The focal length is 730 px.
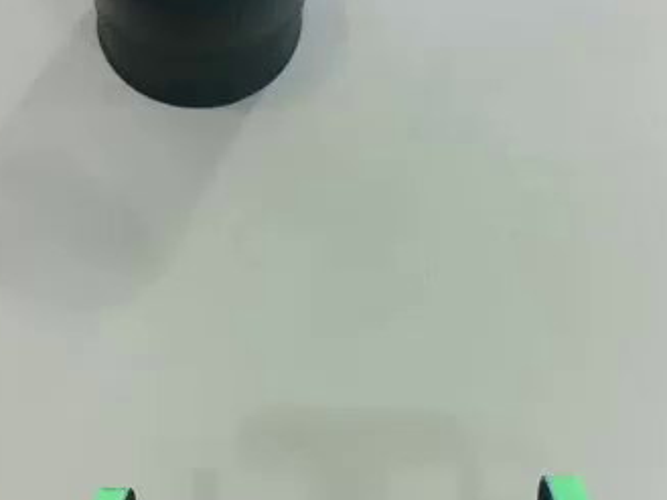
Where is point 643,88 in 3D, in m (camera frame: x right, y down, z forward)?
(0.142, -0.076, 0.314)

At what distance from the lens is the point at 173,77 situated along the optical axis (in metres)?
0.26

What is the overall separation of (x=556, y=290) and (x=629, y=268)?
3.7 centimetres

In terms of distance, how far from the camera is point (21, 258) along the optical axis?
25.5 centimetres

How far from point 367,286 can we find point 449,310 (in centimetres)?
3.3

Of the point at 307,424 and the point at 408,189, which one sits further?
the point at 408,189

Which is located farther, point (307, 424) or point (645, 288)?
point (645, 288)

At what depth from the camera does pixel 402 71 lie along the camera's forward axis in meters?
0.29

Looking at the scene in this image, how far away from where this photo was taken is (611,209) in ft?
0.98

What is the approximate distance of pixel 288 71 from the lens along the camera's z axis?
28.7 centimetres

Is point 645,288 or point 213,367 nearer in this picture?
point 213,367

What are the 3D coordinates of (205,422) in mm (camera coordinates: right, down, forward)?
(-46, 61, 255)

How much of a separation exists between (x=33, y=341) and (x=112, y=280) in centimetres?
3.7

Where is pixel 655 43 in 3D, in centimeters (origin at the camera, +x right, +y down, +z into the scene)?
(15.4, -10.0, 32.1)

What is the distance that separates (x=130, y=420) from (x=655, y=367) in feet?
0.70

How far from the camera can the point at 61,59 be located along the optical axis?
0.894ft

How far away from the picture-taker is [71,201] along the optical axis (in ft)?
0.86

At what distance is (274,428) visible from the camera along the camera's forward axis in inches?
10.16

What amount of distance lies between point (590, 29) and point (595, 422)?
0.575 feet

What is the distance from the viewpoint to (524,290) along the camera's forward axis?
0.28 meters

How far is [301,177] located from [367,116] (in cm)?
3.7
